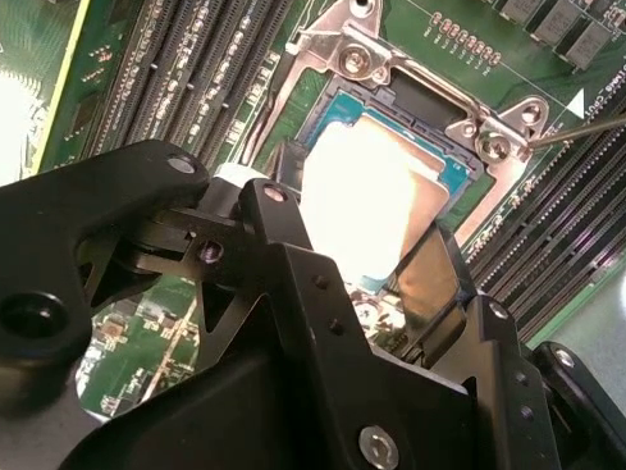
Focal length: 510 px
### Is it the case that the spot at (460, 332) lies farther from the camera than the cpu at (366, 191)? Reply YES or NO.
NO.

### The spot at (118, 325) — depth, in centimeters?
~18.8 cm.

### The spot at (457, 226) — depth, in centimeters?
~15.6 cm.

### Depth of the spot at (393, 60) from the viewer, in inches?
~5.1 in.

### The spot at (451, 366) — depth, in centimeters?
~10.9 cm.

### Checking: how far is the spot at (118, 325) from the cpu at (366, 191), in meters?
~0.106 m.

